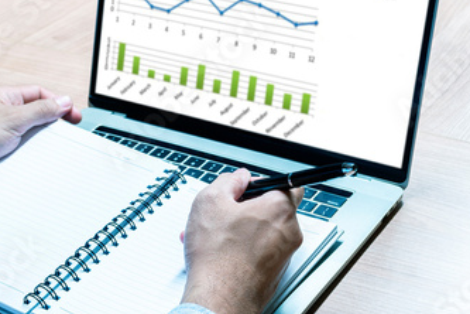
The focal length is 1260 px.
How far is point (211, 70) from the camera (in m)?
1.257
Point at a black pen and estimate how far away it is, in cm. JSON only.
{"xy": [299, 178], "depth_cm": 108.5}
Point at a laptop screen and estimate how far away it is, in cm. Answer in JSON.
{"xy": [268, 17], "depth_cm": 123.4}
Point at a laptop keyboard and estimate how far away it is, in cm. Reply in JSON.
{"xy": [218, 166], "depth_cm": 122.7}
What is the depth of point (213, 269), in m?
1.049
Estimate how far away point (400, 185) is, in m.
1.188
